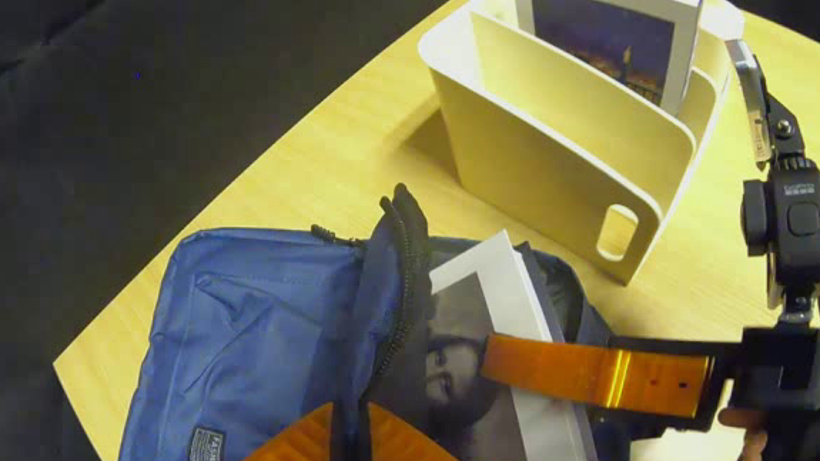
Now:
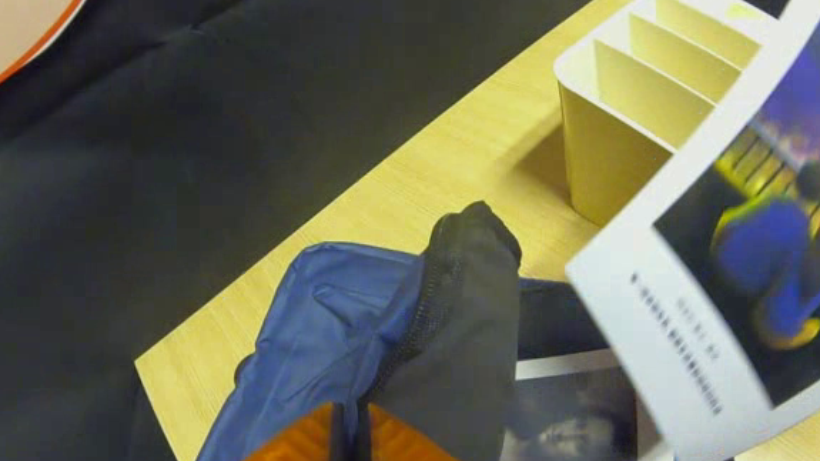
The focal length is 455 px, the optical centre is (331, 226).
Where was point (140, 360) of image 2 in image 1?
[57, 362]
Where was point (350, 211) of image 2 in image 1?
[239, 198]
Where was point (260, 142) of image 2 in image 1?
[132, 143]
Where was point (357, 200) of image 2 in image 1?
[247, 186]
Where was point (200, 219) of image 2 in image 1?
[85, 223]
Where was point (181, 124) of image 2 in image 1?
[49, 137]
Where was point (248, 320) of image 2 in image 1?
[146, 314]
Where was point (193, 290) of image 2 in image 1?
[93, 291]
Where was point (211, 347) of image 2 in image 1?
[117, 343]
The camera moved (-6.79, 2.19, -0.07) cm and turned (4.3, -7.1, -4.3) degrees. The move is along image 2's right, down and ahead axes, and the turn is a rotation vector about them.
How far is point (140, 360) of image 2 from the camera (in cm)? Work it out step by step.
Match in image 1: (57, 362)
Lens distortion: too large to triangulate
Estimated depth ≈ 54.3 cm
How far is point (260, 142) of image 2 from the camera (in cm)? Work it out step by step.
Match in image 1: (132, 143)
Lens distortion: too large to triangulate
Estimated depth ≈ 45.4 cm
